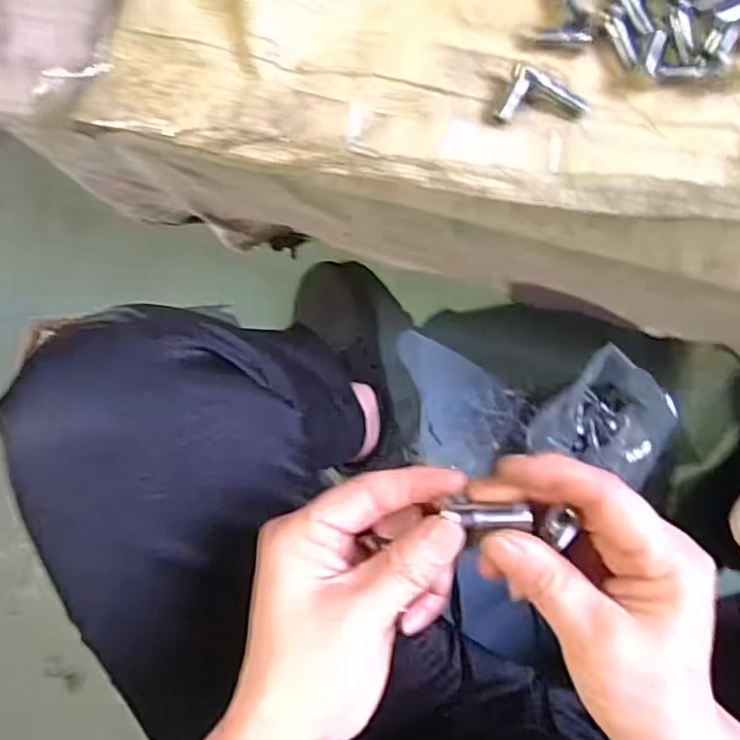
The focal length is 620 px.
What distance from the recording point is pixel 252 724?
0.23m

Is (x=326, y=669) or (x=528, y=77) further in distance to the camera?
(x=528, y=77)

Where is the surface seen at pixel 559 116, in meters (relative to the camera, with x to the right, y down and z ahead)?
(0.119, -0.159, 0.377)

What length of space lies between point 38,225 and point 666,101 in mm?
718

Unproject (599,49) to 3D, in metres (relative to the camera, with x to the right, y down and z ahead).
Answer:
(0.146, -0.204, 0.380)

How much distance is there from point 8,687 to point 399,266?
0.76 m

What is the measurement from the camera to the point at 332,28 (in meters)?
0.39

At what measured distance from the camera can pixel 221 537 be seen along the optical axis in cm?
30.4

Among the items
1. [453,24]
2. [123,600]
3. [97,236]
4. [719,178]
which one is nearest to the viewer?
[123,600]

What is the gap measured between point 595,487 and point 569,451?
418 mm

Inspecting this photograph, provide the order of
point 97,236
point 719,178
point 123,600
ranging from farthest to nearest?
point 97,236, point 719,178, point 123,600

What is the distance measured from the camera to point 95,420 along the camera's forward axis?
0.904 feet

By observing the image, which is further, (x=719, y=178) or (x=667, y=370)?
(x=667, y=370)

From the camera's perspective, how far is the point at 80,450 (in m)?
0.28

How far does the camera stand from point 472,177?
0.38 metres

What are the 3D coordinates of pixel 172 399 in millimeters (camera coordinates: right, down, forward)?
(-89, 13, 287)

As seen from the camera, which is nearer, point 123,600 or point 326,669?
point 326,669

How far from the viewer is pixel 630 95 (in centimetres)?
37.8

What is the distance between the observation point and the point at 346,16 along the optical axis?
15.46 inches

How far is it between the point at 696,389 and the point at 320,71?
495 millimetres

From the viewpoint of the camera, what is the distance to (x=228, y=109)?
0.39m

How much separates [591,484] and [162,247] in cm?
64.9

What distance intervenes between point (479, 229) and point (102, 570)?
303 millimetres
